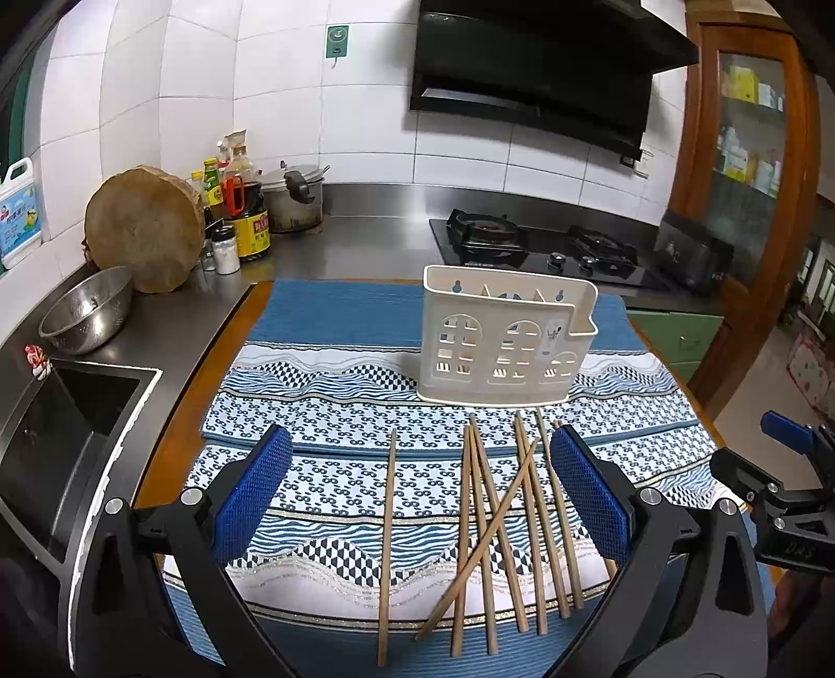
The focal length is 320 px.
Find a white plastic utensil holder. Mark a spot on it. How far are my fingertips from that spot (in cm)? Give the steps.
Where the fingertips would meet: at (420, 421), depth ≈ 13.1 cm
White plastic utensil holder: at (504, 339), depth ≈ 30.8 cm
Ahead = object depth - fingertip depth = 30.8 - 13.1 = 17.7 cm
Right of the fingertips ≈ 8.2 cm
Down from the fingertips ≈ -3.2 cm
Straight-line distance = √(ahead² + right² + down²) = √(17.7² + 8.2² + (-3.2)²) = 19.8 cm
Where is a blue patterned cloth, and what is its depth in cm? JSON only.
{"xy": [324, 433], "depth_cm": 31.4}
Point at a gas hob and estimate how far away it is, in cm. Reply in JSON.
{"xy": [543, 245], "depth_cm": 94.7}
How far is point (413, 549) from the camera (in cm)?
22.9
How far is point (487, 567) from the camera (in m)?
0.211
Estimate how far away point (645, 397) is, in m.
0.379
